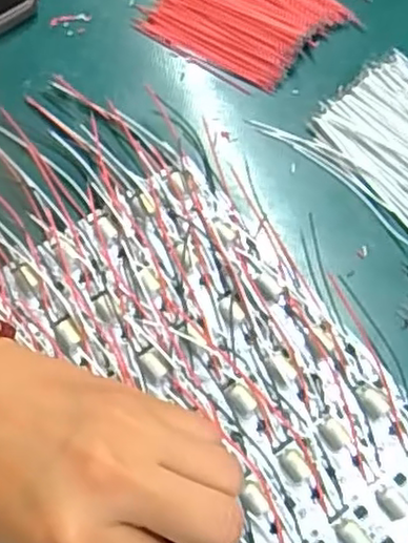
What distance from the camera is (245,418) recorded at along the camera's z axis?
0.306 m

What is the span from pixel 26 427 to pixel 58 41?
259 millimetres

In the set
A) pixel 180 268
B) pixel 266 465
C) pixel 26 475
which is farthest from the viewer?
pixel 180 268

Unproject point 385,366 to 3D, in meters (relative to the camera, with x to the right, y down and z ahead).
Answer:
(0.082, 0.043, 0.324)

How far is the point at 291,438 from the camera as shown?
1.000ft

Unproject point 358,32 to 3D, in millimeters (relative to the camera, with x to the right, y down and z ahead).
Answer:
(90, -140, 417)

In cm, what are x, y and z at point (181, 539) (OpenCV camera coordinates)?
(-0.8, 8.8, 23.0)

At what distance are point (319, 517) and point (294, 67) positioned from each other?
242mm

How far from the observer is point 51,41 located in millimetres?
407

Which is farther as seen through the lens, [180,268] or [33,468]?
[180,268]

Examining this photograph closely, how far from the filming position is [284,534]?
28.9cm

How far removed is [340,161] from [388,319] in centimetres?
8.9

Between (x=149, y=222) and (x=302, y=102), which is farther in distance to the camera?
(x=302, y=102)

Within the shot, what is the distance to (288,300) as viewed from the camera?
33.3cm

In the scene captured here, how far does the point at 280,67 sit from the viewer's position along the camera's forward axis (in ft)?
1.298

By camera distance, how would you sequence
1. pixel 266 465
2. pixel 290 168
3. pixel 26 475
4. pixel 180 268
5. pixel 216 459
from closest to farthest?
pixel 26 475, pixel 216 459, pixel 266 465, pixel 180 268, pixel 290 168

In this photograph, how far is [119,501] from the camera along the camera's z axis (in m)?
0.219

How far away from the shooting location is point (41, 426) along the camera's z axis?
0.229 m

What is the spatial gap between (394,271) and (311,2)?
173 mm

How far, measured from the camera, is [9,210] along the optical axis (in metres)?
0.340

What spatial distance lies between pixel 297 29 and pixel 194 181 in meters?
0.115

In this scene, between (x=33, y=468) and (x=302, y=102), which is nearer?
(x=33, y=468)

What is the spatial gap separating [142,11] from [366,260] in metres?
0.200
